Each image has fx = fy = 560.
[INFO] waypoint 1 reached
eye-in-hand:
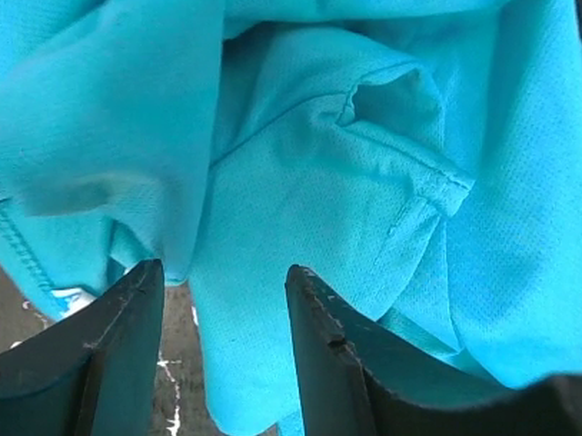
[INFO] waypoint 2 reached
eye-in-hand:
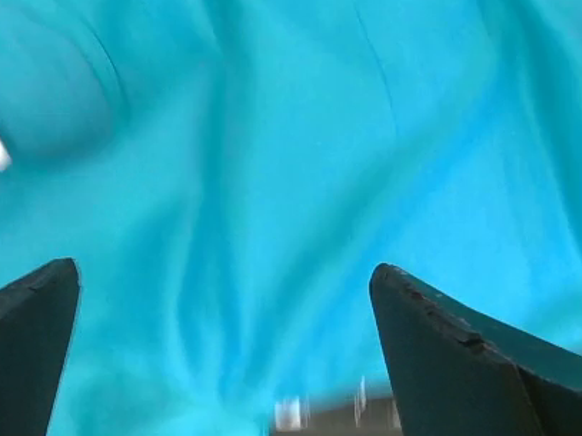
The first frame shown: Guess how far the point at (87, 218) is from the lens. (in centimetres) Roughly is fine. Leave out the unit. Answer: 16
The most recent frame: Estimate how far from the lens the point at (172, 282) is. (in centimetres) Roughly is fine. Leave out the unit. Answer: 30
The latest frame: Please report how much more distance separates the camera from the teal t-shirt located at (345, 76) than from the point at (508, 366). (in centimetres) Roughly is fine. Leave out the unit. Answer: 24
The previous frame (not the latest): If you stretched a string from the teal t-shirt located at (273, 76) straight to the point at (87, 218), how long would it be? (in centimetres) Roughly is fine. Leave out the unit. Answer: 7
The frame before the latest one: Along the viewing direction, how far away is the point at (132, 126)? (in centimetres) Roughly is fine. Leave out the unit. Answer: 13
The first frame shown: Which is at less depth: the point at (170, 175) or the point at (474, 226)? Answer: point at (170, 175)
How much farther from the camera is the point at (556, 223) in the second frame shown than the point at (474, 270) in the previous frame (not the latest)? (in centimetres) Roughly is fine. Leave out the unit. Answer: 17
